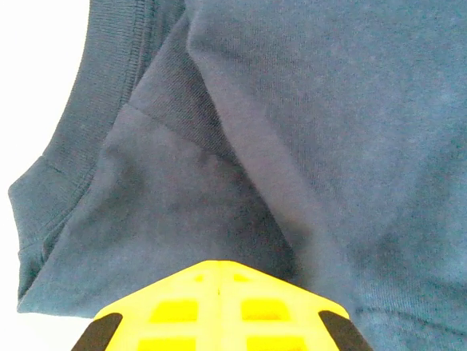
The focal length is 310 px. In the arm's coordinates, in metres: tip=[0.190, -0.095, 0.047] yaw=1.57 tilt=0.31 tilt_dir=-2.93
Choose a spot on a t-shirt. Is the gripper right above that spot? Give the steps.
T-shirt: pixel (270, 119)
Where the gripper would land: (224, 236)
Gap right in the image: about 0.017 m
Gap up in the image: about 0.046 m
Image right, in the arm's axes = (cos(yaw), sin(yaw)) = (cos(1.57), sin(1.57)) = (0.001, 1.000)
Image up, in the arm's axes = (-sin(yaw), cos(yaw)) = (-1.000, 0.001)
Move = gap right * image right + gap up * image up = 0.017 * (0.001, 1.000) + 0.046 * (-1.000, 0.001) = (-0.046, 0.017) m
Goal = tip + move = (0.190, -0.095) + (-0.046, 0.017) = (0.144, -0.078) m
Distance to move = sqrt((-0.046)^2 + 0.017^2) = 0.049 m
Lined up (within 0.02 m)? 0.049 >= 0.02, so no
